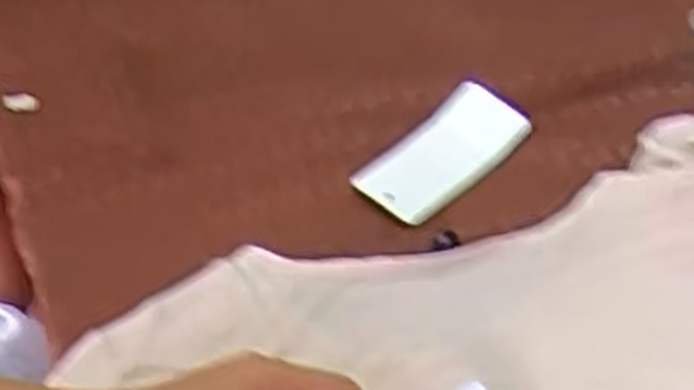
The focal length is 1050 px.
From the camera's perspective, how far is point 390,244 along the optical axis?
1.941 feet

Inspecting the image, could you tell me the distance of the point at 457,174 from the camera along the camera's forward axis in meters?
0.64

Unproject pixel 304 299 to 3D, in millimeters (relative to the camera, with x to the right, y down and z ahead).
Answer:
(-23, 56, 562)

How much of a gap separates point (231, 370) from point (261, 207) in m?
0.19

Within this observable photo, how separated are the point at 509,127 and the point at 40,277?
0.30 m

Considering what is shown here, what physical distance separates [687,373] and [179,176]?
303 mm

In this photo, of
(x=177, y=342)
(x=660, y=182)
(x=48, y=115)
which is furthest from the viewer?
(x=48, y=115)

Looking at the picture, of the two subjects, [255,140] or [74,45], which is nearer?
[255,140]

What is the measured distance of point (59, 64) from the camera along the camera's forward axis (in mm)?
707

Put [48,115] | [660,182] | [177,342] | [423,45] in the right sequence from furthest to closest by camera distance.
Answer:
[423,45] → [48,115] → [660,182] → [177,342]

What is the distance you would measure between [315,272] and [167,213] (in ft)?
0.34

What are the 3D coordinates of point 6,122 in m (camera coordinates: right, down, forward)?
(-0.222, -0.047, 0.671)

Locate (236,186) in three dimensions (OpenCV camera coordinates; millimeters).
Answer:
(-66, -5, 621)

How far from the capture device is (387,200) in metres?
0.61

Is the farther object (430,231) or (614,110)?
(614,110)

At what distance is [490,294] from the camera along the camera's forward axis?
0.57m

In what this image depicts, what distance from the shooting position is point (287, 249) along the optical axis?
590 mm

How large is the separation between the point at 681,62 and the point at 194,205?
1.102 ft

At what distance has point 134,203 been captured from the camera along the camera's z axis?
0.62 metres

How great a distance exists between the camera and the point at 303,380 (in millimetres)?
454

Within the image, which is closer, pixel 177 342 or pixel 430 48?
pixel 177 342

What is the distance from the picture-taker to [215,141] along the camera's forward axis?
2.097 ft

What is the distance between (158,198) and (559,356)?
249 mm
